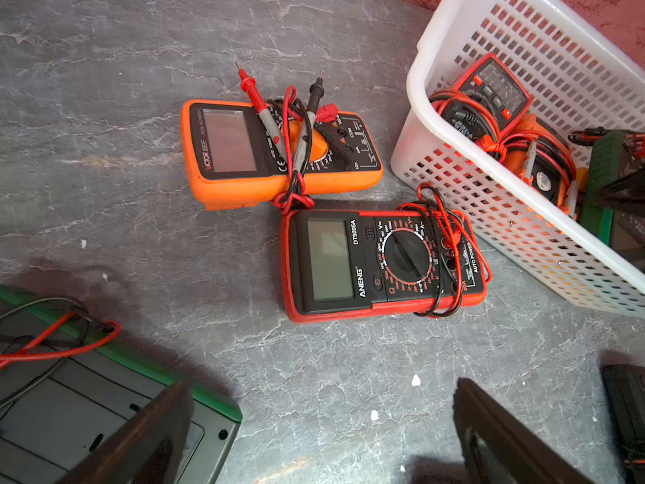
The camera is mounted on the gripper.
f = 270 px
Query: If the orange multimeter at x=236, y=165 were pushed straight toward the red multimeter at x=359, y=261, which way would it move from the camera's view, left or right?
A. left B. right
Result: B
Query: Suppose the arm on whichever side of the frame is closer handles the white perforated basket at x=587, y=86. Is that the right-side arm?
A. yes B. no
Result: A
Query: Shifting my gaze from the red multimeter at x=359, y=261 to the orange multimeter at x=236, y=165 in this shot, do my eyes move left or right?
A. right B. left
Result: B
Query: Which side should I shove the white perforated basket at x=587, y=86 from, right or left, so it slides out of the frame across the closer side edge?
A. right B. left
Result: B
